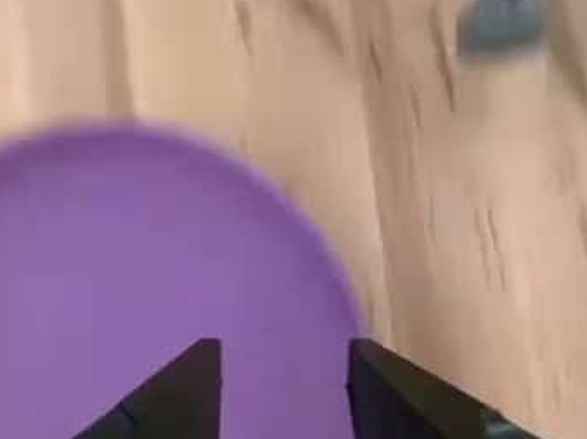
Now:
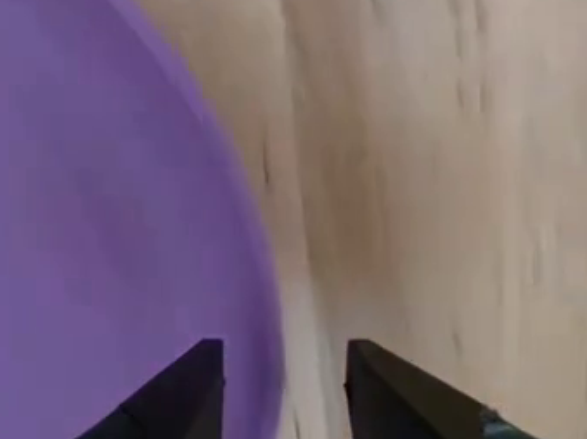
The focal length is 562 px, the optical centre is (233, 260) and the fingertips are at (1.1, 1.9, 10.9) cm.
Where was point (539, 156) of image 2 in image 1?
[544, 315]
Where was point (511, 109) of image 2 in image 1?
[521, 284]
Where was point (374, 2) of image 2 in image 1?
[432, 229]
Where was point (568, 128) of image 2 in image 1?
[560, 298]
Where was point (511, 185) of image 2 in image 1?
[528, 334]
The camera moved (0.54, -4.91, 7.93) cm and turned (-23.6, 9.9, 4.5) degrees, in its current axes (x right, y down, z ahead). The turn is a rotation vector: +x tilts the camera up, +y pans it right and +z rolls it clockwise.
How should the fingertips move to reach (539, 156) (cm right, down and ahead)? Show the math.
In image 1: (544, 315)
Lens distortion: small
Corrected for the turn = (544, 315) rotated by (23.6, -9.9, -4.5) degrees = (433, 61)
Shift in x = 433 - 539 = -106 px
Pixels from centre = 433 - 233 = 200 px
Depth = (focal length · move right - pixels from centre · move ahead) / shift = (562 · 0.54 - 200 · 7.93) / (-106) = (303.48 - 1586) / (-106) = -1282.52 / (-106) = 12.1 cm
Right of the camera = (x - centre x) · depth / focal length = (539 - 233) · 12.1 / 562 = 6.6 cm
Down from the camera = (y - centre y) · depth / focal length = (156 - 260) · 12.1 / 562 = -2.2 cm
Offset = (right, down, depth) - fingertips = (6.6, -2.2, 12.1) - (1.1, 1.9, 10.9) = (5.5, -4.1, 1.2) cm
Between the fingers? no
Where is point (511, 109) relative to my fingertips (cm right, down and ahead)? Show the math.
In image 1: (521, 284)
Lens distortion: small
Corrected for the turn = (521, 284) rotated by (23.6, -9.9, -4.5) degrees = (415, 29)
Shift in x = 415 - 511 = -96 px
Pixels from centre = 415 - 233 = 182 px
Depth = (focal length · move right - pixels from centre · move ahead) / shift = (562 · 0.54 - 182 · 7.93) / (-96) = (303.48 - 1443.26) / (-96) = -1139.78 / (-96) = 11.9 cm
Right of the camera = (x - centre x) · depth / focal length = (511 - 233) · 11.9 / 562 = 5.9 cm
Down from the camera = (y - centre y) · depth / focal length = (109 - 260) · 11.9 / 562 = -3.2 cm
Offset = (right, down, depth) - fingertips = (5.9, -3.2, 11.9) - (1.1, 1.9, 10.9) = (4.8, -5.1, 1.0) cm
Between the fingers? no
